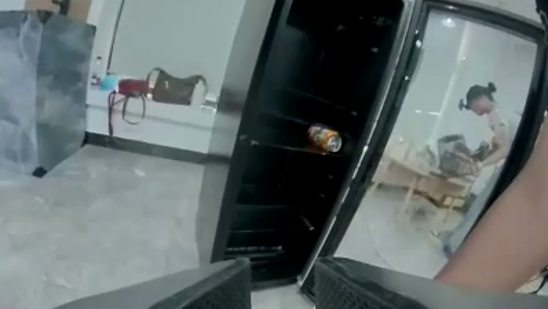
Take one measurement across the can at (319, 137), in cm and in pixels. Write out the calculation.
Actual size: about 11.2 cm
Opposite edges: (308, 133), (341, 146)
Apparent size = sqrt((341 - 308)^2 + (146 - 133)^2) = 35 px
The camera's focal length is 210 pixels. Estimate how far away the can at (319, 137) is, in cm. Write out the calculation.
Distance from the camera = focal length * actual size / apparent size = 210 * 11.2 / 35 = 67.2 cm
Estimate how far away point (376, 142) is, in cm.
54.4
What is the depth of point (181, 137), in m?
1.421
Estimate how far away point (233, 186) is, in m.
0.485
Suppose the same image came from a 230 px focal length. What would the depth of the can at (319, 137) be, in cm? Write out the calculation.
Distance from the camera = focal length * actual size / apparent size = 230 * 11.2 / 35 = 73.6 cm
